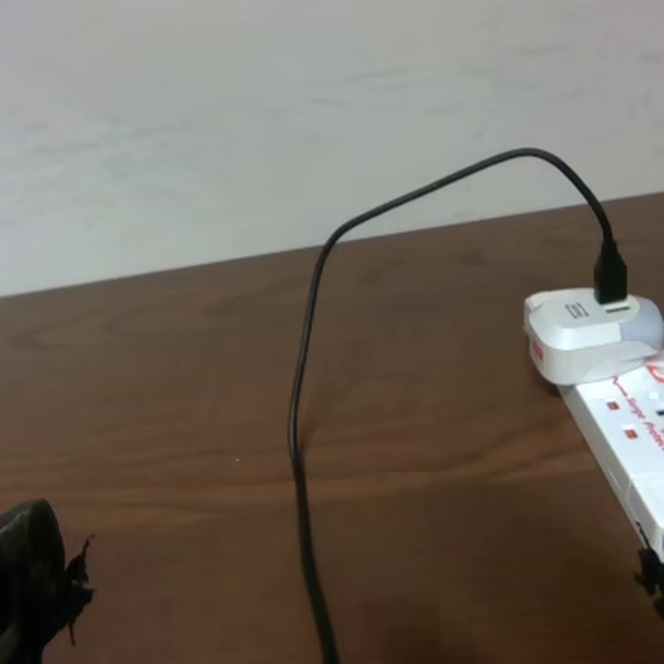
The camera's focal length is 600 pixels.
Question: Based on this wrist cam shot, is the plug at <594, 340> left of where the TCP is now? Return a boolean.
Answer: false

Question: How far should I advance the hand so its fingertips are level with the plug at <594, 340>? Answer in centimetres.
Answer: 21.9

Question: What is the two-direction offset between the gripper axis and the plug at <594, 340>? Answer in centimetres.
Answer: right by 13.1; down by 6.8

